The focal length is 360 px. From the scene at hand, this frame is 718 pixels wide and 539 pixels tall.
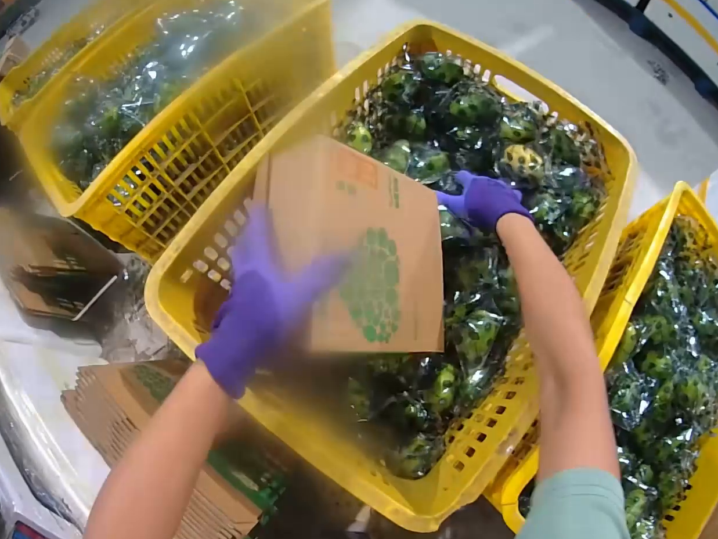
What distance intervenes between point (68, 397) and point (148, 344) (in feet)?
0.821

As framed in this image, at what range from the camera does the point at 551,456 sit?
0.662 ft

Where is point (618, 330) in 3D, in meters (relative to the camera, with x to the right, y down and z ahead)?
(0.307, 0.062, 0.334)

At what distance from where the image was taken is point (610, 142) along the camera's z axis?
1.395 feet

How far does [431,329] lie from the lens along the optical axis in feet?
1.235

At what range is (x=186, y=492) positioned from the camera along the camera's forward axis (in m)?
0.202

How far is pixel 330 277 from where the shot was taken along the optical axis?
0.926ft

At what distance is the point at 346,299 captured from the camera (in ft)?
0.998

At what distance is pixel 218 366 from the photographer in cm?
22.5

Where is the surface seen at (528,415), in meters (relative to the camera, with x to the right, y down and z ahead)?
(0.170, 0.138, 0.301)

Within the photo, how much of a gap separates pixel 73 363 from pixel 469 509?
81.7cm

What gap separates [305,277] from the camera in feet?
0.882

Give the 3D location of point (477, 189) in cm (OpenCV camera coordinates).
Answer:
(14.9, -10.3, 42.7)

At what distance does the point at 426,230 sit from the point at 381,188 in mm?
82

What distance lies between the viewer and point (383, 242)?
0.348 metres

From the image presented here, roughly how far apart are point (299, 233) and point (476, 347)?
0.267m
